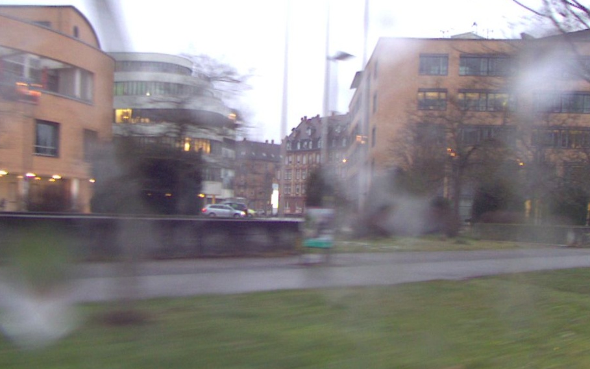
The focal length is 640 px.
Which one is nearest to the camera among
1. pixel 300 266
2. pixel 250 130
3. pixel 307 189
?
pixel 300 266

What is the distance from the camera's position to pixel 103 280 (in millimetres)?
9567

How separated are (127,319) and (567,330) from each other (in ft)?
16.8

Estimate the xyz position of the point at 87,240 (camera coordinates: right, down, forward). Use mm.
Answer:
(-4171, 1079, 12649)

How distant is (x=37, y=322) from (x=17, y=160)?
130 feet

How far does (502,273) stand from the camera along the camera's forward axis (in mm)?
13408

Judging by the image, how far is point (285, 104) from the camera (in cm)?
2787

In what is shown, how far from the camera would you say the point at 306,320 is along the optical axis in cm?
713

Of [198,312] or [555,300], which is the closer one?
[198,312]

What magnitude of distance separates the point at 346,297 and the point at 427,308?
108 cm

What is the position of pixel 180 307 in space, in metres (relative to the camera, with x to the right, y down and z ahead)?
(-1.32, 1.36, 7.28)

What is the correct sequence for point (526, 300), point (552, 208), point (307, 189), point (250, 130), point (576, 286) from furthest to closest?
point (552, 208) > point (307, 189) > point (250, 130) > point (576, 286) > point (526, 300)

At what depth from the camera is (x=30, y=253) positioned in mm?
11817

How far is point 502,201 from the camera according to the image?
38238 mm

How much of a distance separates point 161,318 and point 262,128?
1726cm

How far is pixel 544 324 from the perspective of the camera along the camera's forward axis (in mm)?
8077

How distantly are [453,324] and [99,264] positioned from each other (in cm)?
684

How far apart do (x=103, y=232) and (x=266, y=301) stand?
236 inches

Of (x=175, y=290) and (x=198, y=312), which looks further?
(x=175, y=290)

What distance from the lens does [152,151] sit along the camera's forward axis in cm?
2265

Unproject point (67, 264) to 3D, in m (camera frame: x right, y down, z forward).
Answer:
(-4.15, 1.39, 11.42)

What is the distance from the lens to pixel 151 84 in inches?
736

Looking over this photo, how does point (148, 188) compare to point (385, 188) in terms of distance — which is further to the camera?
point (385, 188)
